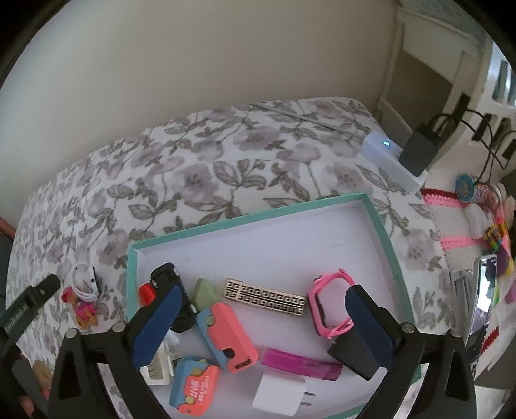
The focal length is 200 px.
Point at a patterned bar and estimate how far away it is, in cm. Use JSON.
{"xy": [265, 296], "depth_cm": 18.2}
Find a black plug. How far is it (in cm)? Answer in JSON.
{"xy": [420, 153], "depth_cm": 18.8}
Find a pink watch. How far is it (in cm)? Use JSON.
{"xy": [328, 305], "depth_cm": 18.8}
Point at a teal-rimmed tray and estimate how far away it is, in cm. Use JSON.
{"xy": [259, 217], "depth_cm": 21.3}
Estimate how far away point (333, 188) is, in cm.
25.1
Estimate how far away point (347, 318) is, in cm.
15.3
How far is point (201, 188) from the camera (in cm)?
26.7
